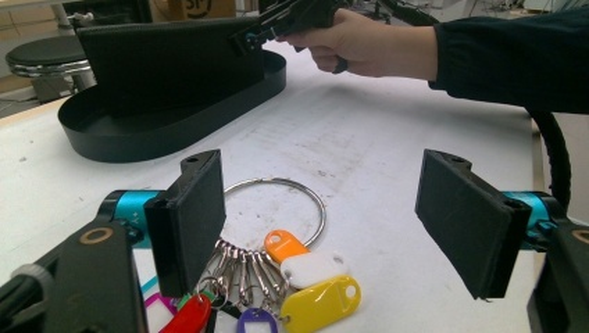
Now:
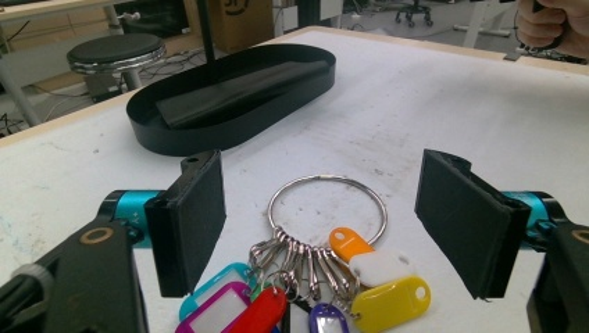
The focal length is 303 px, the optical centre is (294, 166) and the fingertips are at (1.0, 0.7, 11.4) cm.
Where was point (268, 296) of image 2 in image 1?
[193, 304]
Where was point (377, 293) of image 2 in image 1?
[306, 294]
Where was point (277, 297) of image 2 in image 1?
[201, 305]
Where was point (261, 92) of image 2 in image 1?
[213, 94]
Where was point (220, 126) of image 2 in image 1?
[162, 130]
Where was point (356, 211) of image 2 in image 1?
[296, 213]
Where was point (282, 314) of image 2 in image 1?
[206, 322]
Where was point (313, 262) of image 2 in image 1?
[247, 267]
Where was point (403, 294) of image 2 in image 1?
[333, 294]
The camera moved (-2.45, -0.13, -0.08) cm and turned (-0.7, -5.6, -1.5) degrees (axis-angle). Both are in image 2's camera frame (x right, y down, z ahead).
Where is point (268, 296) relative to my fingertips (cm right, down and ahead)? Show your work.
In image 1: (193, 304)
Lens distortion: small
With the camera's turn undone = (193, 304) rotated by (0.7, 5.6, 1.5) degrees = (222, 294)
Shift in x = 222 - 268 = -46 px
Pixels from centre = 222 - 294 = -72 px
Depth = (focal length · move right - pixels from centre · move ahead) / shift = (303 · (-2.45) - (-72) · (-0.08)) / (-46) = (-742.35 - 5.76) / (-46) = -748.11 / (-46) = 16.3 cm
Right of the camera = (x - centre x) · depth / focal length = (268 - 294) · 16.3 / 303 = -1.4 cm
Down from the camera = (y - centre y) · depth / focal length = (296 - 166) · 16.3 / 303 = 7.0 cm
From the fingertips = (right, down, depth) - fingertips = (-1.4, 7.0, 16.3) - (1.0, 0.7, 11.4) = (-2.4, 6.3, 4.9) cm
Between the fingers? no
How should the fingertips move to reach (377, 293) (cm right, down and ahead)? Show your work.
In image 1: (306, 294)
Lens distortion: small
With the camera's turn undone = (306, 294) rotated by (0.7, 5.6, 1.5) degrees = (332, 291)
Shift in x = 332 - 377 = -45 px
Pixels from centre = 332 - 294 = 38 px
Depth = (focal length · move right - pixels from centre · move ahead) / shift = (303 · (-2.45) - 38 · (-0.08)) / (-45) = (-742.35 - (-3.04)) / (-45) = -739.31 / (-45) = 16.4 cm
Right of the camera = (x - centre x) · depth / focal length = (377 - 294) · 16.4 / 303 = 4.5 cm
Down from the camera = (y - centre y) · depth / focal length = (293 - 166) · 16.4 / 303 = 6.9 cm
From the fingertips = (right, down, depth) - fingertips = (4.5, 6.9, 16.4) - (1.0, 0.7, 11.4) = (3.5, 6.2, 5.0) cm
Between the fingers? no
